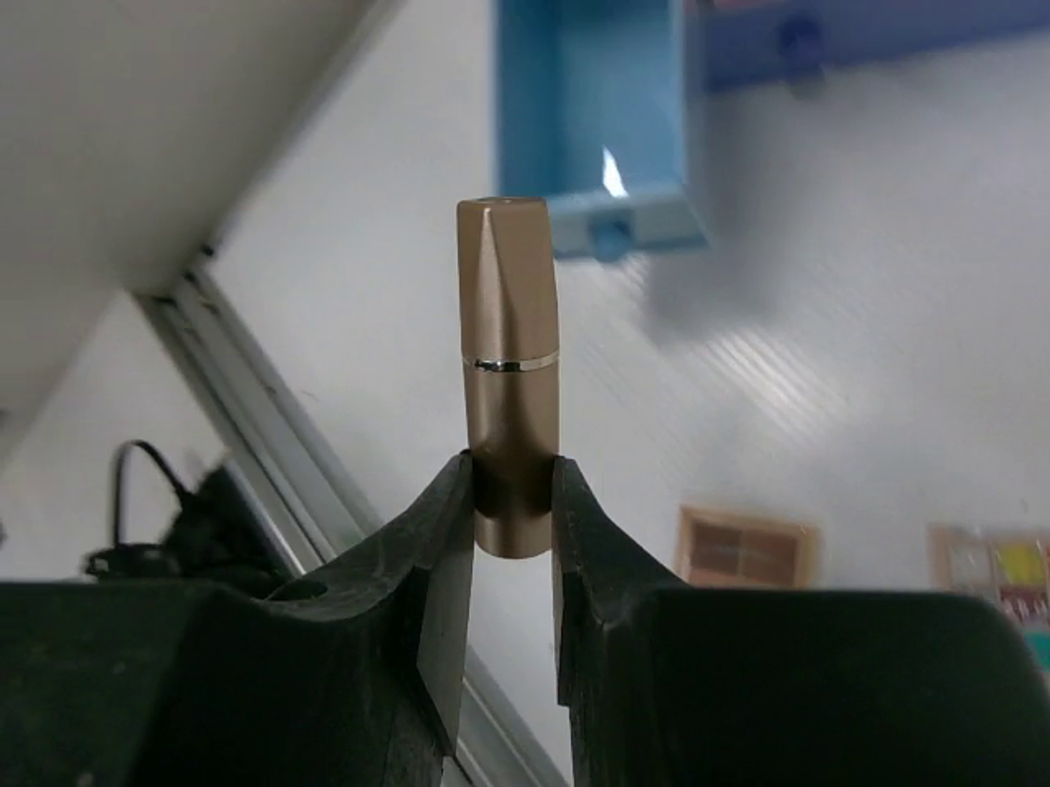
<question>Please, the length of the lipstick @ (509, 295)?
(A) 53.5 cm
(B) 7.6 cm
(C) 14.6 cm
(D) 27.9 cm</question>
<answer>(B)</answer>
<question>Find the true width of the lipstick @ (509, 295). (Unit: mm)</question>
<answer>19 mm</answer>
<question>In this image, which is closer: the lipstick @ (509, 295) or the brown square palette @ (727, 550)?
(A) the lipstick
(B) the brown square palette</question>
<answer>(A)</answer>
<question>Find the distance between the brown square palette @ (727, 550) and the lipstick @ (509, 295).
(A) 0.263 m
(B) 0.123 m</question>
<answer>(A)</answer>
